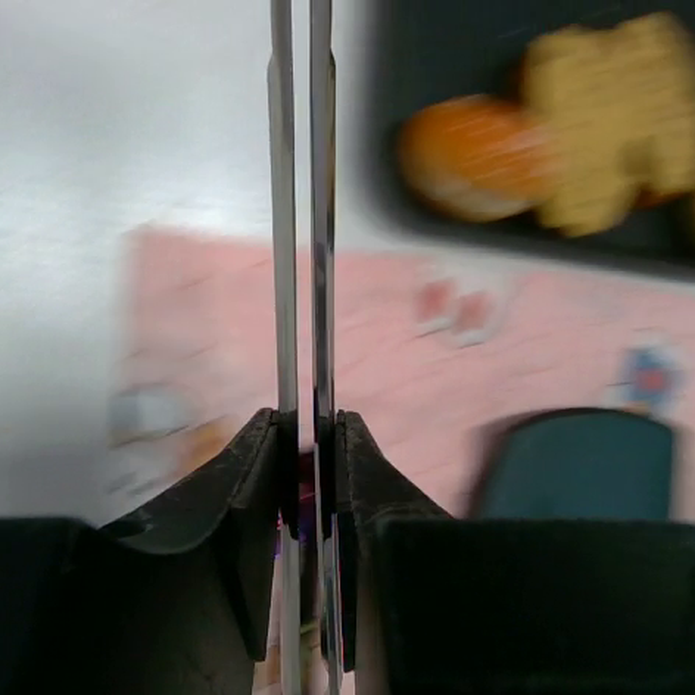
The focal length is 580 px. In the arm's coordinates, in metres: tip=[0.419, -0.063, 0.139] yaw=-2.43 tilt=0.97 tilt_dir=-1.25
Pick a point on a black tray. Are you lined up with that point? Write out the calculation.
Black tray: at (441, 50)
Going straight down, the gripper lands at: (186, 393)
Gap right in the picture ≈ 0.130 m
Gap up in the picture ≈ 0.177 m
Picture right, in the arm's axes = (cos(yaw), sin(yaw)) = (cos(-2.43), sin(-2.43)) = (-0.757, -0.653)
Picture up, in the arm's axes = (-sin(yaw), cos(yaw)) = (0.653, -0.757)
Move = gap right * picture right + gap up * picture up = 0.130 * (-0.757, -0.653) + 0.177 * (0.653, -0.757) = (0.017, -0.219) m
Goal = tip + move = (0.419, -0.063) + (0.017, -0.219) = (0.436, -0.282) m
Length of the move = sqrt(0.017^2 + (-0.219)^2) = 0.220 m
Lined up (within 0.02 m)? 0.220 >= 0.02, so no
